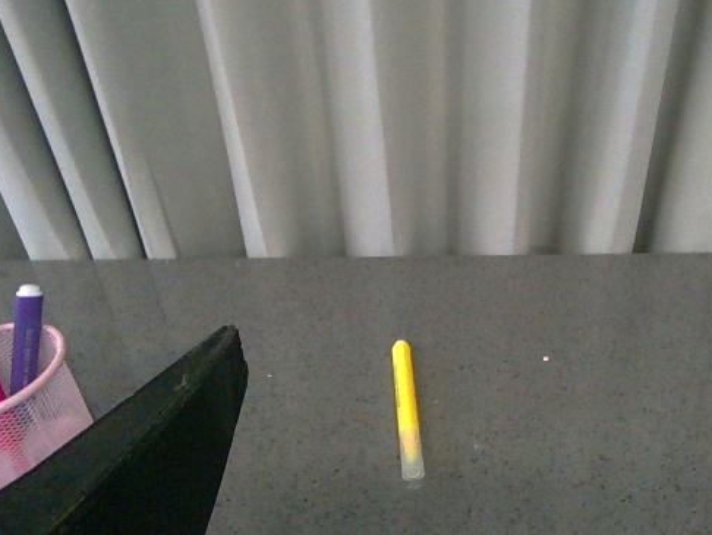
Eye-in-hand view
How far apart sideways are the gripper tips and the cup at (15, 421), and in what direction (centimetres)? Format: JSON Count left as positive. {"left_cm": 26.1}
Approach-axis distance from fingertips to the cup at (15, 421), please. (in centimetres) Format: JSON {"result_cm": 16.6}
